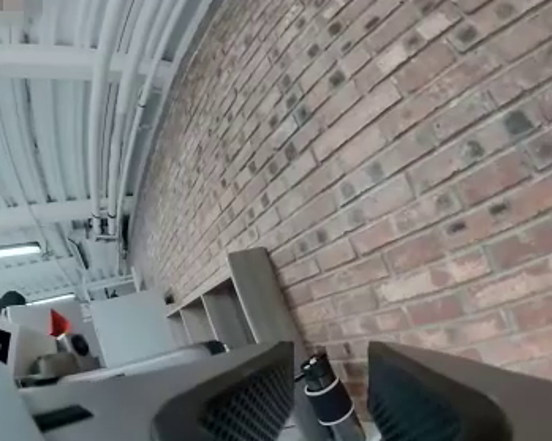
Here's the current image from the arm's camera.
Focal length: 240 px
Distance, point (344,305) to point (117,116)? (in cm) A rough figure will do. Just the number.
173
Please tell me the depth of point (117,116) as seen from the camera. (in cm) A rough figure will do. Just the number.
143
Need to know the nearer one: point (192,184) or point (154,318).
point (192,184)
